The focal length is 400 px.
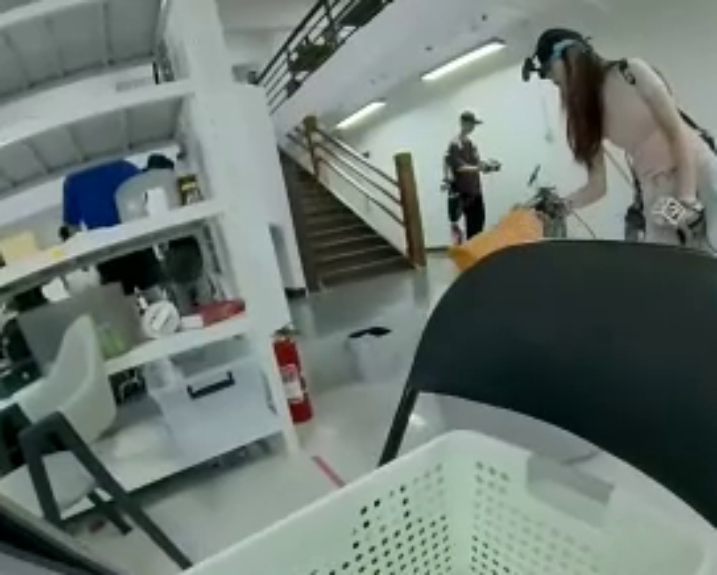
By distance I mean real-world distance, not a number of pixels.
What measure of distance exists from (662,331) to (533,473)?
0.160 m

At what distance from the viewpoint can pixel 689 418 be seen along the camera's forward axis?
9.68 inches

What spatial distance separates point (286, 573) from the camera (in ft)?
0.856

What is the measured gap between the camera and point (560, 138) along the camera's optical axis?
4.137 metres

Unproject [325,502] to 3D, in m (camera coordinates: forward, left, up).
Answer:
(0.289, 0.026, -0.171)

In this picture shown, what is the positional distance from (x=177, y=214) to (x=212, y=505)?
3.397ft

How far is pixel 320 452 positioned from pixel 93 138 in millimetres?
1528

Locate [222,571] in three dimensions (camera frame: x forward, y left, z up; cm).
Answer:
(23.3, 10.3, -20.3)

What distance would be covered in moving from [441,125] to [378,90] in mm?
1100

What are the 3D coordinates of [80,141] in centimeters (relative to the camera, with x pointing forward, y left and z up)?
(138.3, 100.0, 62.3)

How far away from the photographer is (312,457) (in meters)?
1.488

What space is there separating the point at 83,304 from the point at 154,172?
21.44 inches

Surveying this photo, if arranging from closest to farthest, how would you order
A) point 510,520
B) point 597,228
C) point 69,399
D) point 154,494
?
point 510,520 → point 69,399 → point 154,494 → point 597,228

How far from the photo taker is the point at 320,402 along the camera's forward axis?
6.591ft

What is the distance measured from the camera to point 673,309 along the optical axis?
0.939 feet

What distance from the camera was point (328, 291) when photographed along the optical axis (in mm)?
4261

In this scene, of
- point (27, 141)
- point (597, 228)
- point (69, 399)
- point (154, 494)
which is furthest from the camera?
point (597, 228)

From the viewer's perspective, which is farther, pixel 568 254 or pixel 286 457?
pixel 286 457

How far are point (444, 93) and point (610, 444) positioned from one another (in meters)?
5.673

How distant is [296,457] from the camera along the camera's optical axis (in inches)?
59.21

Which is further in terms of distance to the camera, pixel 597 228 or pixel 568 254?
pixel 597 228

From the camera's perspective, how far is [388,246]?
4967 millimetres

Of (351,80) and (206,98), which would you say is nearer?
(206,98)
